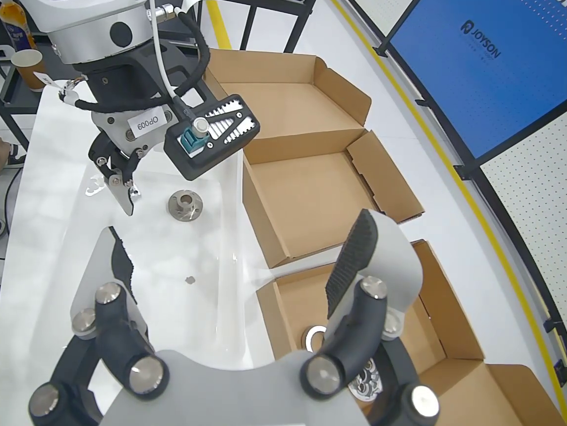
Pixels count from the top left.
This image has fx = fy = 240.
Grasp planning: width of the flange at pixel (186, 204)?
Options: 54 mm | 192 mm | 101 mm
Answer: 54 mm
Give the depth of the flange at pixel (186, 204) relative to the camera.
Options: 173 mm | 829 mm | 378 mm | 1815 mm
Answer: 378 mm
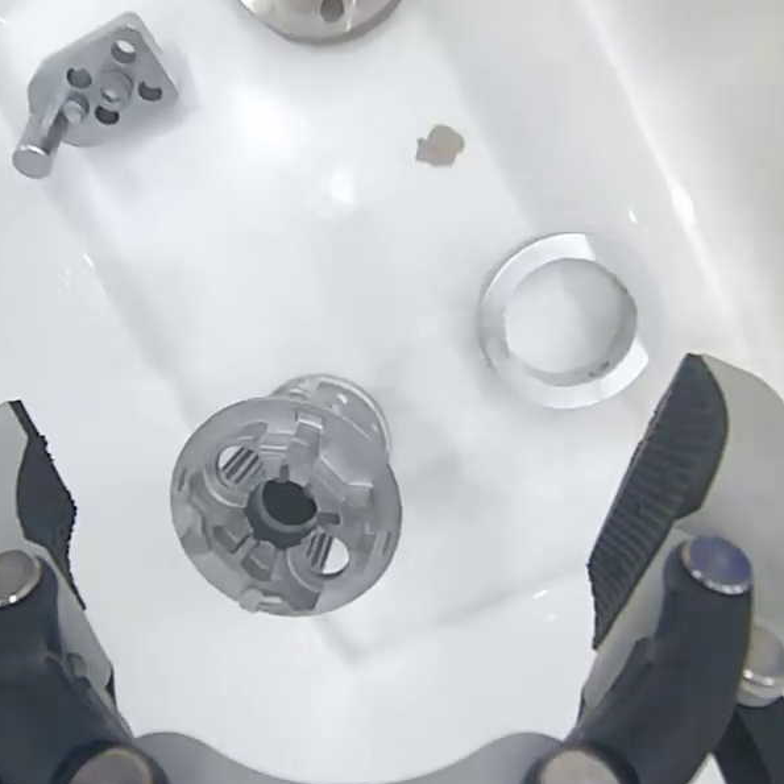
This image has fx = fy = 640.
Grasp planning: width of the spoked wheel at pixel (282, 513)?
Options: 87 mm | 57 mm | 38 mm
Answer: 57 mm
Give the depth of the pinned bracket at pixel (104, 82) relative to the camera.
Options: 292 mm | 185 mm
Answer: 185 mm
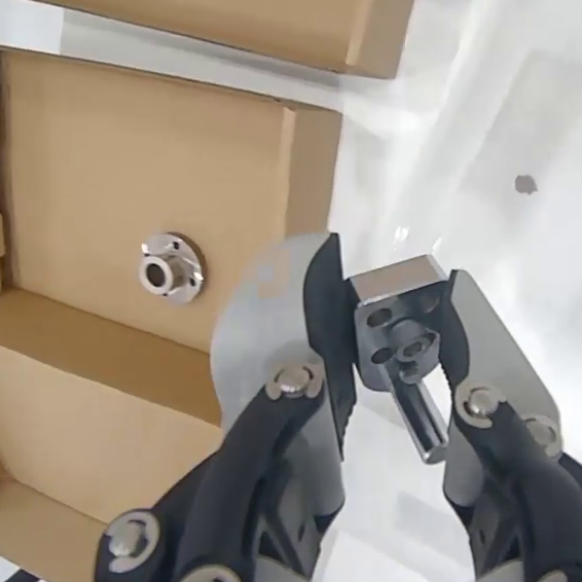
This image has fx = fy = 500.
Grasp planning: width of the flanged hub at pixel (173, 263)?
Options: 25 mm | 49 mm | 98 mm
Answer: 49 mm
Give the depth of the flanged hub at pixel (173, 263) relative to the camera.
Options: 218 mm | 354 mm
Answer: 354 mm
